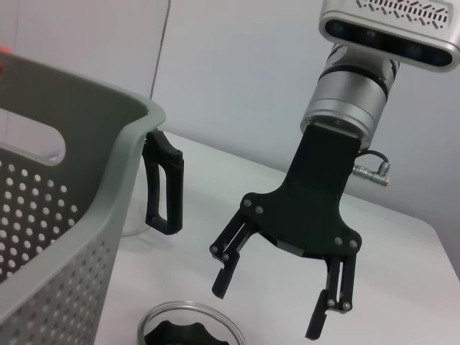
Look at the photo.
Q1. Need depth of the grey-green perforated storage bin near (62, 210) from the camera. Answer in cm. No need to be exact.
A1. 29cm

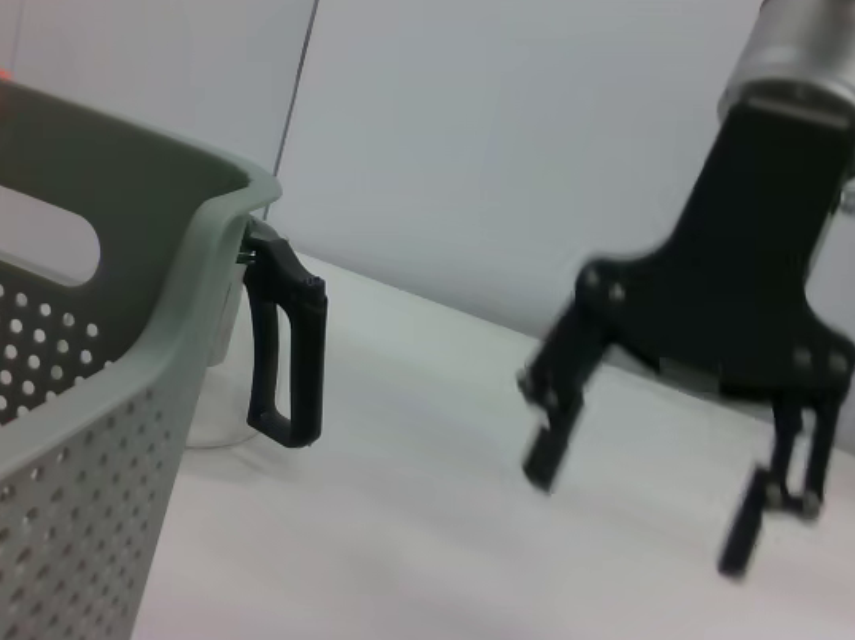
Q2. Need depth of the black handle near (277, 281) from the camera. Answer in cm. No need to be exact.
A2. 49cm

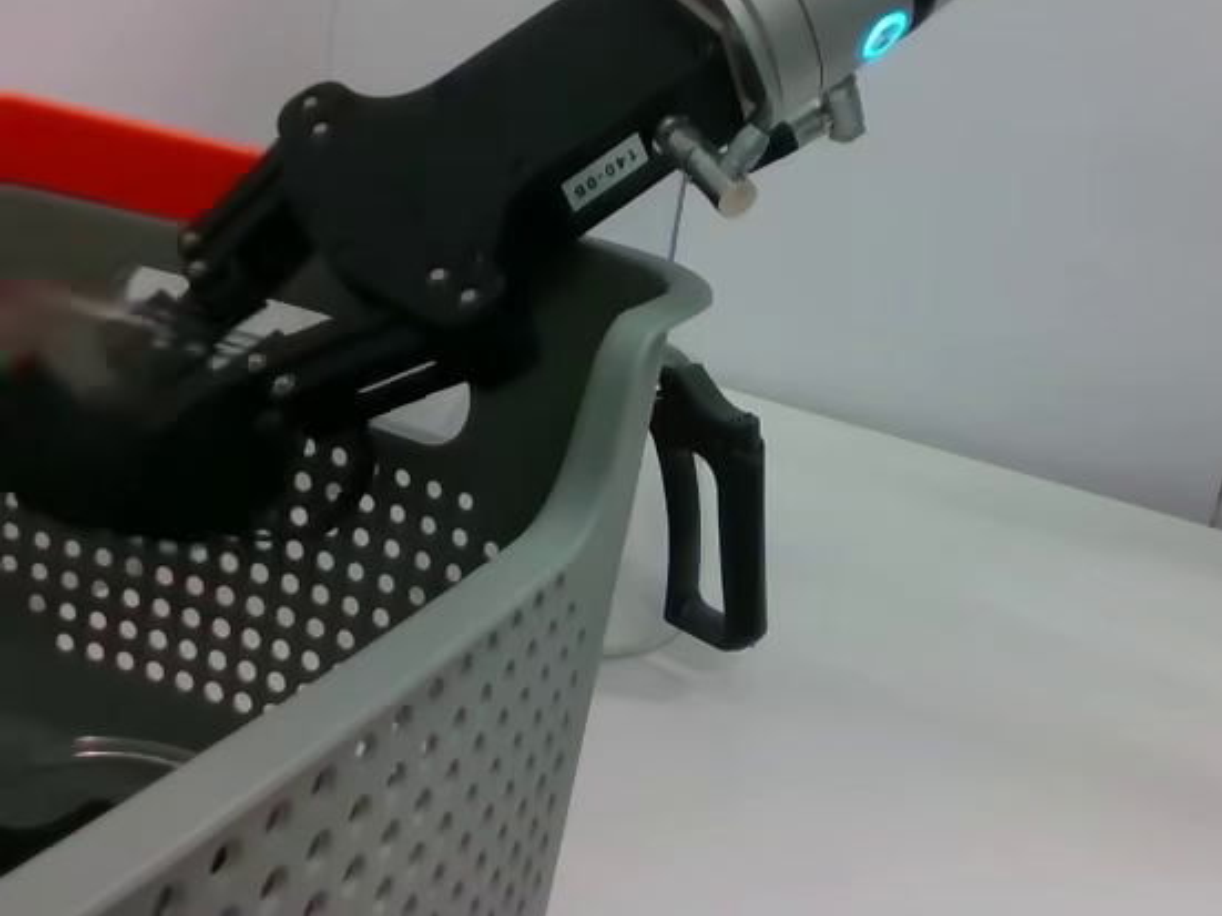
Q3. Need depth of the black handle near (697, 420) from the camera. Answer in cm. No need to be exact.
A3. 49cm

